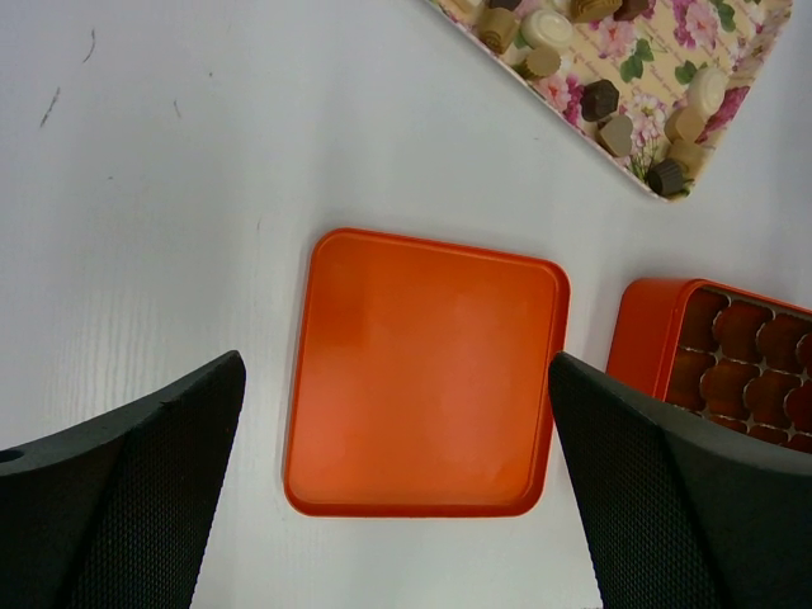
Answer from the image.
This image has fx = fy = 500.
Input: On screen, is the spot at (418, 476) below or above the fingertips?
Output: below
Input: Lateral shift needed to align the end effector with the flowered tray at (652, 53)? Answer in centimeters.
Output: right: 19.1 centimeters
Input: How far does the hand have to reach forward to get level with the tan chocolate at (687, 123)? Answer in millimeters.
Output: around 263 millimeters
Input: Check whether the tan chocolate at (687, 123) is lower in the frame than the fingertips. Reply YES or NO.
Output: NO
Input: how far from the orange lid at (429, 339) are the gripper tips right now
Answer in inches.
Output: around 7.5 inches
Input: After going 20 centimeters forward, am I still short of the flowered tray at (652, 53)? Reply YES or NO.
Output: YES
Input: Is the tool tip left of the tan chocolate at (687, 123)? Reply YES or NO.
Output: YES
